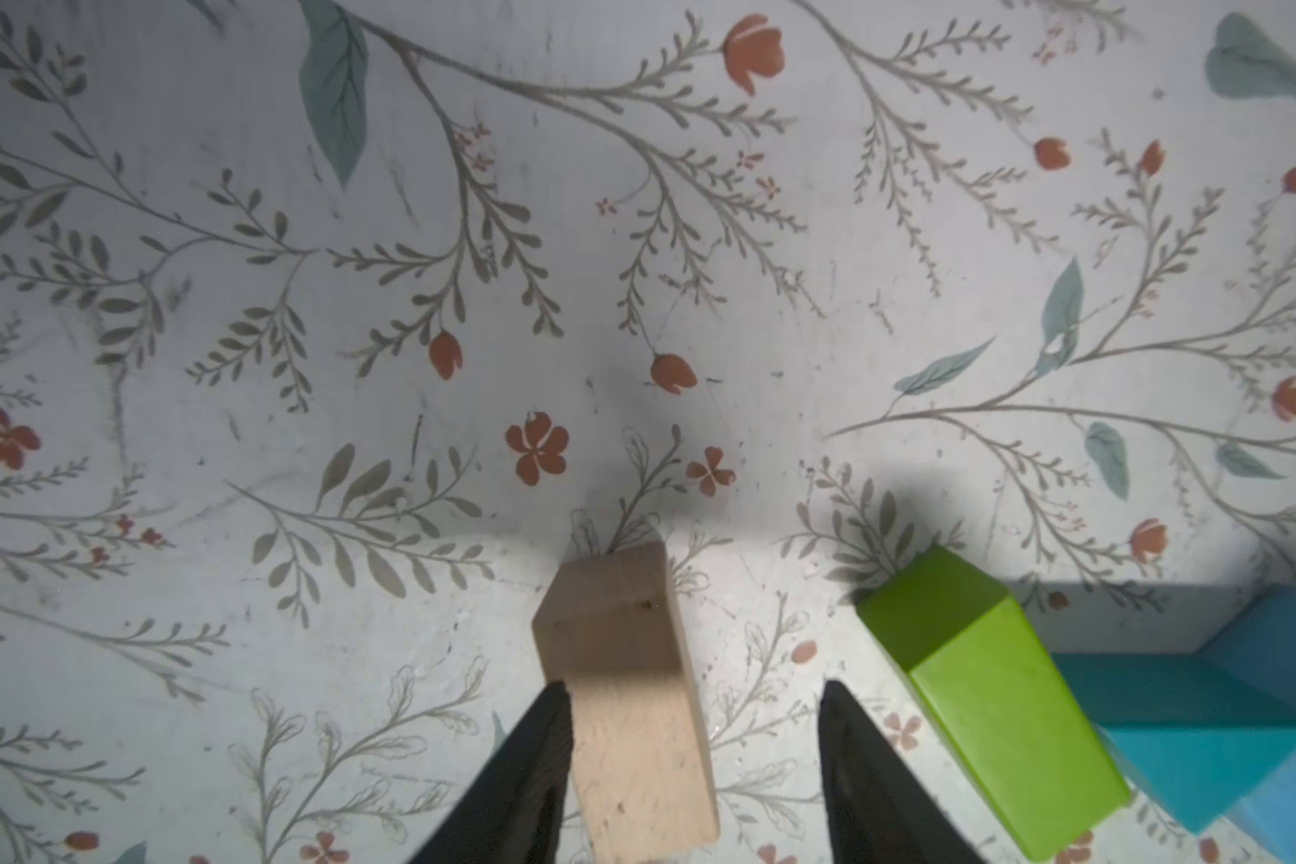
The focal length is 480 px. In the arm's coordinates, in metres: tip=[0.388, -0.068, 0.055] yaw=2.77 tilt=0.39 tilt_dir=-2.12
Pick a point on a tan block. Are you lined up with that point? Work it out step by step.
Tan block: pixel (626, 695)
Going straight down, the gripper lands at: (688, 677)
Gap right in the picture ≈ -0.013 m
Gap up in the picture ≈ -0.003 m
Picture right, in the arm's axes = (cos(yaw), sin(yaw)) = (cos(2.77), sin(2.77)) = (-0.932, 0.363)
Picture up, in the arm's axes = (-sin(yaw), cos(yaw)) = (-0.363, -0.932)
Move = gap right × picture right + gap up × picture up = -0.013 × (-0.932, 0.363) + (-0.003) × (-0.363, -0.932) = (0.013, -0.002) m
Target = tip + move = (0.388, -0.068) + (0.013, -0.002) = (0.401, -0.070) m
Length of the move = √(0.013² + (-0.002)²) = 0.013 m
Lined up (within 0.02 m)? 0.013 < 0.02, so yes
